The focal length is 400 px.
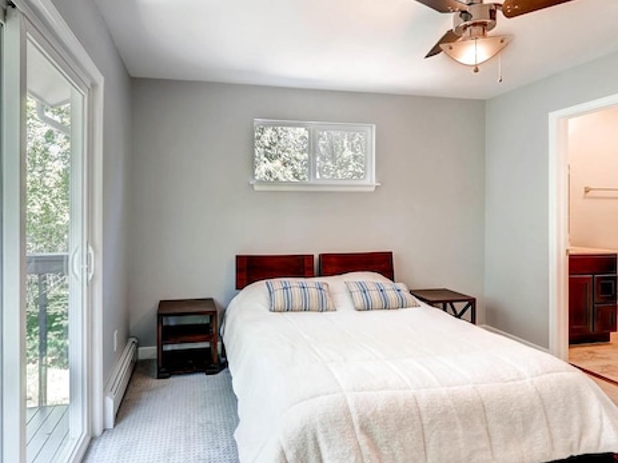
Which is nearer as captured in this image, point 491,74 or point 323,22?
point 323,22

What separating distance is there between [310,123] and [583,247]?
3.41 m

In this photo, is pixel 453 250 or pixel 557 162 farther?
pixel 453 250

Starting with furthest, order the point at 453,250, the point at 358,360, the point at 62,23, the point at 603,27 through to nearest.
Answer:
the point at 453,250 → the point at 603,27 → the point at 358,360 → the point at 62,23

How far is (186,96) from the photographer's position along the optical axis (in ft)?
11.2

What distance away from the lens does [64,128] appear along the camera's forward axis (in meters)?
1.91

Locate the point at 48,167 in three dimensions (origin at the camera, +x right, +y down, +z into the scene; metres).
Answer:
(-1.20, -0.30, 1.72)

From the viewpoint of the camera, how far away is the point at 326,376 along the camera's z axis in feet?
6.00

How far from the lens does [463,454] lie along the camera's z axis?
171 cm

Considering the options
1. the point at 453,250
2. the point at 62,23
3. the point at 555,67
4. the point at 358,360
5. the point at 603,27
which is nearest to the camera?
the point at 62,23

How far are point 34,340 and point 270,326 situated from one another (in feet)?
4.40

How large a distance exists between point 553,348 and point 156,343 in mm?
3328

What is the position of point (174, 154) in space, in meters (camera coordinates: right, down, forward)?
(-1.21, -0.69, 3.40)

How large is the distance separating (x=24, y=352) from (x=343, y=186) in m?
2.92

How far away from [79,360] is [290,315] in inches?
54.2

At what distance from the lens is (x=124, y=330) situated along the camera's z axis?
314 centimetres

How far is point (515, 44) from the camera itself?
2.82m

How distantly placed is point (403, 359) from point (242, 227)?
78.5 inches

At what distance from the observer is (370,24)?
2423 mm

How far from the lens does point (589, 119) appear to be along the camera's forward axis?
15.1 feet

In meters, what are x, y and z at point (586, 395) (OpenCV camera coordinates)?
(1.24, 0.73, 1.93)

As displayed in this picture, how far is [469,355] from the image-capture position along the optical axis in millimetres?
2137

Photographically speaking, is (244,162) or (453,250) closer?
(244,162)
